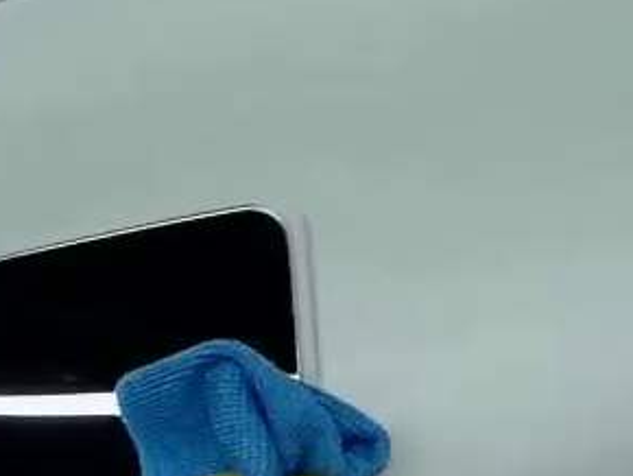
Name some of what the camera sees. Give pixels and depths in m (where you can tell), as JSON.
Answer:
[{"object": "soft cloth", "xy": [247, 420], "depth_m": 0.107}, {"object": "mirror", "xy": [90, 354]}]

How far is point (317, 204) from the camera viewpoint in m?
0.169

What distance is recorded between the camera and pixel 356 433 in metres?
0.115

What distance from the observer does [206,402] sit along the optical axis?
0.368 feet

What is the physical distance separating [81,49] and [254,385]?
0.249 meters

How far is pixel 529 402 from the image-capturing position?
12.8 cm

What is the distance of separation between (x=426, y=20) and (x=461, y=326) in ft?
0.504

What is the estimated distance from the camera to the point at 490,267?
0.491 ft

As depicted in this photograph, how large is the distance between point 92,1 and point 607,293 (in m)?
0.358

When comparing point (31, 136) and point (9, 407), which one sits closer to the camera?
point (9, 407)

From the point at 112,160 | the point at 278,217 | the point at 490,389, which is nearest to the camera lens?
the point at 490,389

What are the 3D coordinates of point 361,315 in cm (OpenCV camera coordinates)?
(1.5, 2.5, 14.8)

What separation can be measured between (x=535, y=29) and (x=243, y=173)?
168 millimetres

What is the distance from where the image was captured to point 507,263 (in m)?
0.150

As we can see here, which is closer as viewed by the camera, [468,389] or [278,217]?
[468,389]

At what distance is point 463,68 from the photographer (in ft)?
0.629

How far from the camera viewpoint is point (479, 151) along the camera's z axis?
0.171 meters

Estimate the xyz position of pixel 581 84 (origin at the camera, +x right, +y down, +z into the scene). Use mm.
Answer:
(127, -73, 182)
